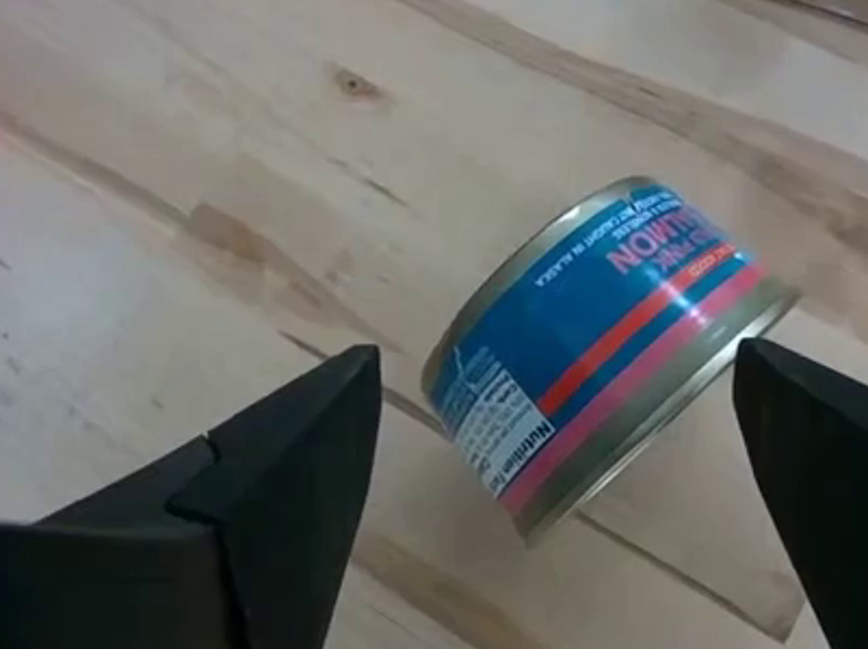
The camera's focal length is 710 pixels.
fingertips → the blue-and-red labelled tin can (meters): 0.025
